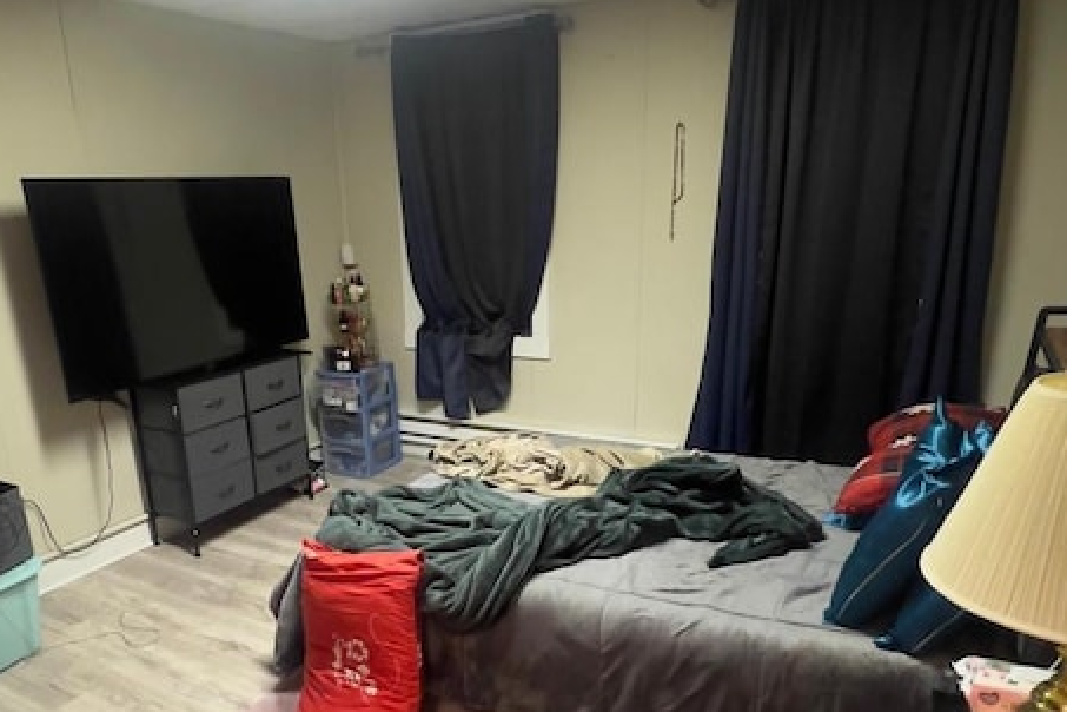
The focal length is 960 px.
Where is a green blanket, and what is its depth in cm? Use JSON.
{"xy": [549, 531], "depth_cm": 212.5}
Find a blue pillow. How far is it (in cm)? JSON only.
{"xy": [908, 524], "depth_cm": 172.3}
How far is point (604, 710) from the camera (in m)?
1.98
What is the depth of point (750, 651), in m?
1.82
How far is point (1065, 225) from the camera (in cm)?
259.4
